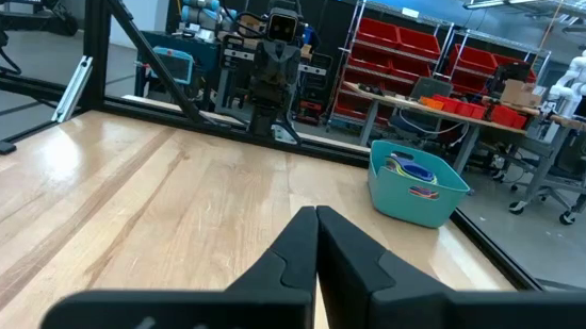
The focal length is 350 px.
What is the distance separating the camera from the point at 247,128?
76.2 centimetres

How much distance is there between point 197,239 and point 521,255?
276.7 centimetres

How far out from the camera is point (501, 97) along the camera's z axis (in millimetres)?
3572

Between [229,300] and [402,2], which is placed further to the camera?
[402,2]

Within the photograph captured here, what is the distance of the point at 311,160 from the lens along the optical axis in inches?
28.22

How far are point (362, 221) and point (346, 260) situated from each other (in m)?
0.465

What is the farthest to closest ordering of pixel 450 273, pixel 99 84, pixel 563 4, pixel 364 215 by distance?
1. pixel 563 4
2. pixel 99 84
3. pixel 364 215
4. pixel 450 273

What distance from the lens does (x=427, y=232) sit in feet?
1.777

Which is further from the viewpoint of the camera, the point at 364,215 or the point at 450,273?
the point at 364,215

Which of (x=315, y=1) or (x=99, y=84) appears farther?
(x=315, y=1)

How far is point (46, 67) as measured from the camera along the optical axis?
131.51 inches

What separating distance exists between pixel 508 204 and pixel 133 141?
3.687 m

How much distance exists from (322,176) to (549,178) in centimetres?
352.5

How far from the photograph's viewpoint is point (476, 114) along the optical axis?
3.276m

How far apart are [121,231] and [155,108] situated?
44.6 centimetres

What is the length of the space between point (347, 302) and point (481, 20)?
5704mm

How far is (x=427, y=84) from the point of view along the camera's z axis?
3642mm

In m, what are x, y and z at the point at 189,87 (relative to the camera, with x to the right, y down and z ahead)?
(-0.800, -0.589, 2.602)

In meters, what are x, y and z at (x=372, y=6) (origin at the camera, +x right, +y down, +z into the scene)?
(0.962, -1.922, 4.190)

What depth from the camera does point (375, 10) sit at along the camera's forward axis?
419.3cm

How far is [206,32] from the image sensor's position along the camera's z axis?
8.352 ft

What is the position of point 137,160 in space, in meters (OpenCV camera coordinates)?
(-0.241, -0.007, 0.524)

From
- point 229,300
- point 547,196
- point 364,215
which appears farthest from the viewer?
point 547,196
